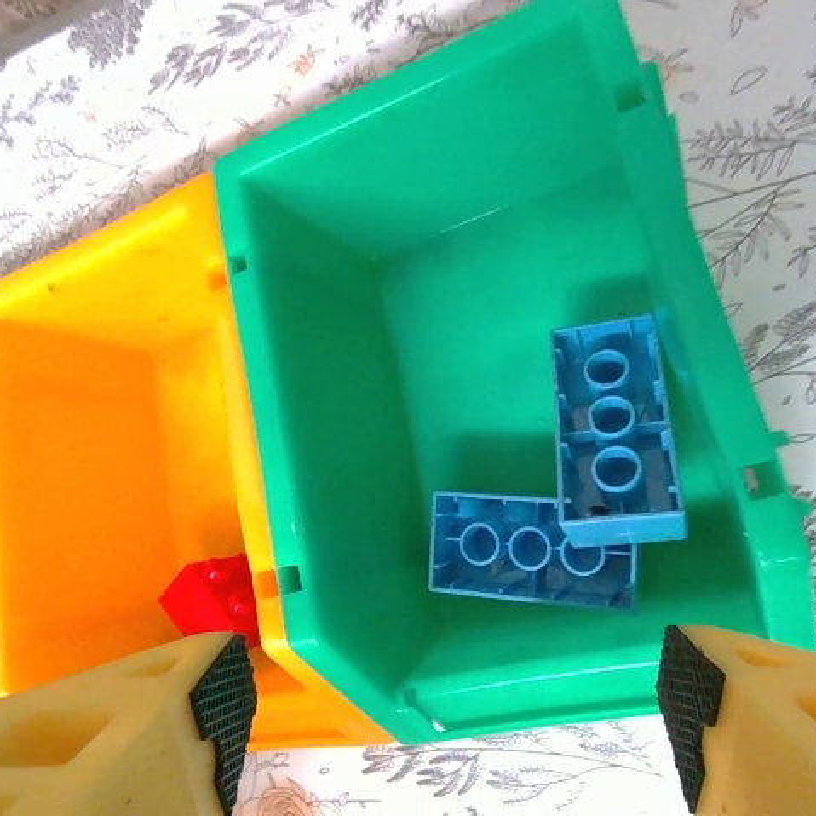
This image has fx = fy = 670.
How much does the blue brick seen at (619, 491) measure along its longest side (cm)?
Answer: 6
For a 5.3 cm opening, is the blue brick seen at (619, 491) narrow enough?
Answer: Yes.
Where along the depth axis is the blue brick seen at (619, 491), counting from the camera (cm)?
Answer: 18
